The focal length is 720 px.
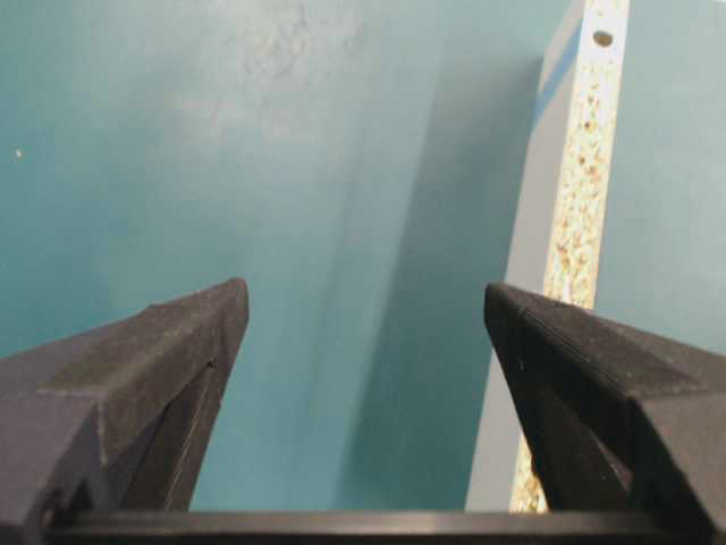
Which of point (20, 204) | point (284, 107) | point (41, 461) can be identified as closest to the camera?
point (41, 461)

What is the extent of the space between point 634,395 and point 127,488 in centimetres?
8.4

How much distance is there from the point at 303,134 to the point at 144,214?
2.62 inches

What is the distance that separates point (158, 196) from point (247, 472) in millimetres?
103

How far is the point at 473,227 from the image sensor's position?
10.66 inches

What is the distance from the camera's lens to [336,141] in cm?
27.6

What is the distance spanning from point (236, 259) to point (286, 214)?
2.5 cm

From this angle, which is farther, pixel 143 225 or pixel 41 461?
pixel 143 225

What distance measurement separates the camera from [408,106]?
0.285m

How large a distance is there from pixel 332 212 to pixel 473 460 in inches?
3.96

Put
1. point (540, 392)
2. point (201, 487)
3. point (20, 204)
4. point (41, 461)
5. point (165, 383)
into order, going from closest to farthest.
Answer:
1. point (41, 461)
2. point (165, 383)
3. point (540, 392)
4. point (201, 487)
5. point (20, 204)

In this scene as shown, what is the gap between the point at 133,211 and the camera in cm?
25.8

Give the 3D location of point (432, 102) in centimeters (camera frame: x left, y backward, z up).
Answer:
(-3.3, -28.7, 6.6)

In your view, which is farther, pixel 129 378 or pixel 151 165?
pixel 151 165

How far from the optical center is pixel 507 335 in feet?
0.496

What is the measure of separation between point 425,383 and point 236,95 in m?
0.130

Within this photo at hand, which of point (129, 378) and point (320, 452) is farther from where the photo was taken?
point (320, 452)

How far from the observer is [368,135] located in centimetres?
27.9

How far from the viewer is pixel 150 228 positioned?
25.7 cm

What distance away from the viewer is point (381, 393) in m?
0.247

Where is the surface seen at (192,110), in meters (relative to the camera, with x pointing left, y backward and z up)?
(0.060, -0.274, 0.060)

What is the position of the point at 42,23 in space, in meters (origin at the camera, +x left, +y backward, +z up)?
(0.119, -0.278, 0.095)

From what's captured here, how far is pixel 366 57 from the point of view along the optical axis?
11.43 inches
